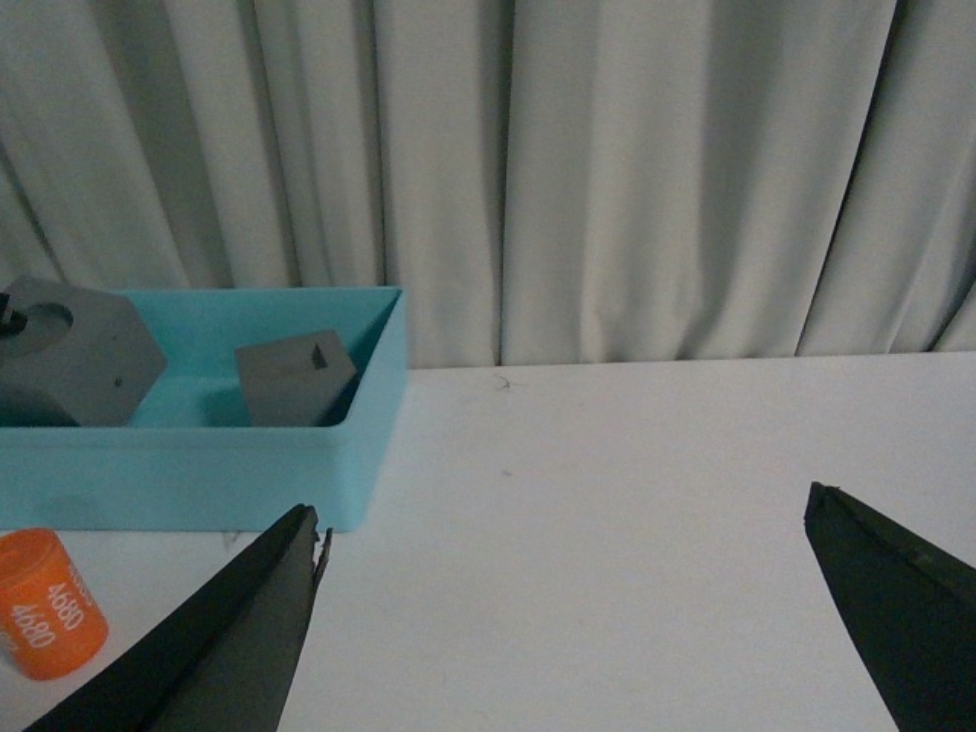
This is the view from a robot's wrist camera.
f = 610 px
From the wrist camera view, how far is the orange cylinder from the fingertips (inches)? 14.5 inches
